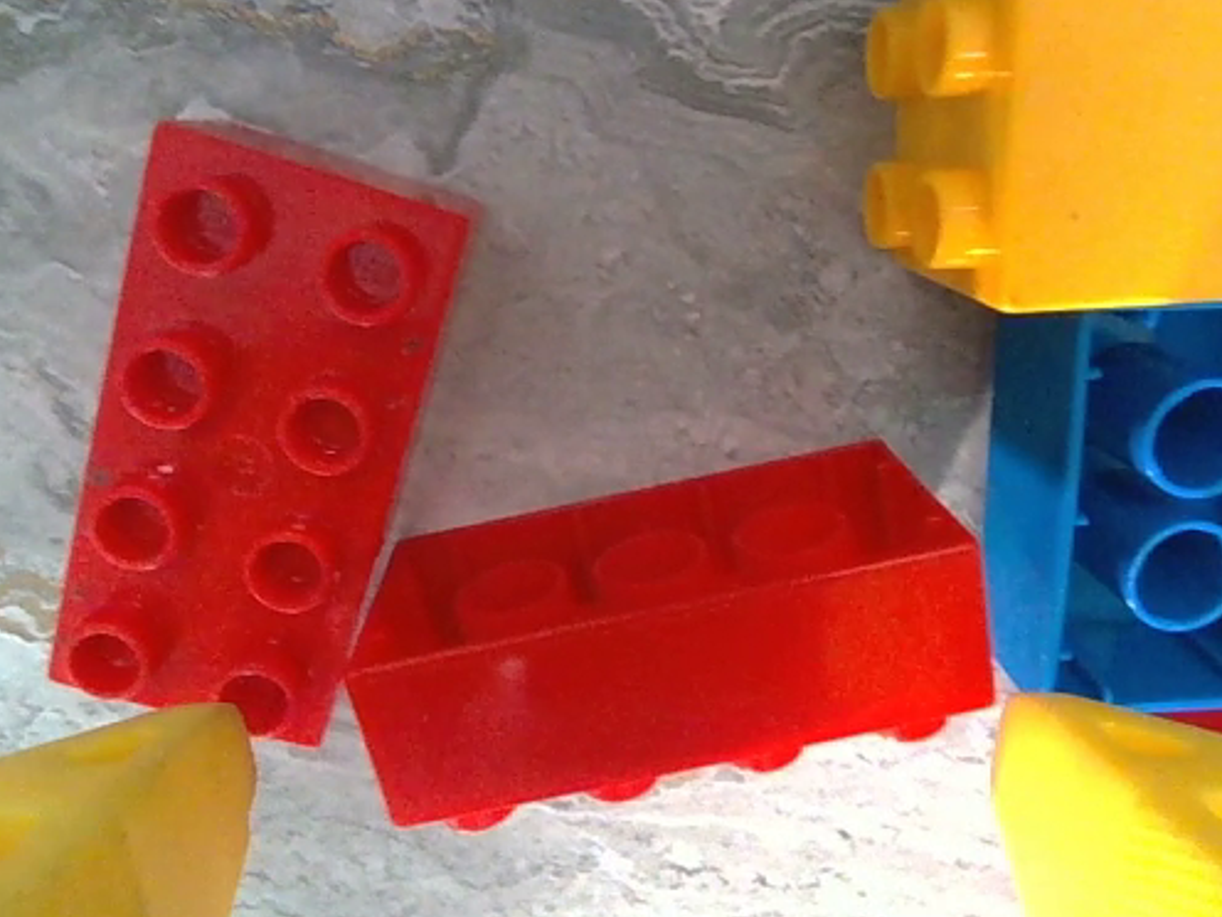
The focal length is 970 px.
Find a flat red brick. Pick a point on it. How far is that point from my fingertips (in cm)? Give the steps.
Where the fingertips would meet: at (616, 752), depth: about 9.3 cm
Flat red brick: at (259, 427), depth: about 9.9 cm
Ahead = object depth - fingertip depth = 9.9 - 9.3 = 0.6 cm
Right of the fingertips: about -3.7 cm
Down from the fingertips: about -3.1 cm
Total distance = sqrt(ahead^2 + right^2 + down^2) = sqrt(0.6^2 + (-3.7)^2 + (-3.1)^2) = 4.9 cm
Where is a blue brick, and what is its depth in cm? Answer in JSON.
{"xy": [1183, 499], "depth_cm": 10.7}
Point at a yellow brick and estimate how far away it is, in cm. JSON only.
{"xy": [1146, 117], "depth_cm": 8.2}
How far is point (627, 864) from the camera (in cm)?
13.9
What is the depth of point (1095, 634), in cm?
11.4
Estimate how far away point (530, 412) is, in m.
0.121
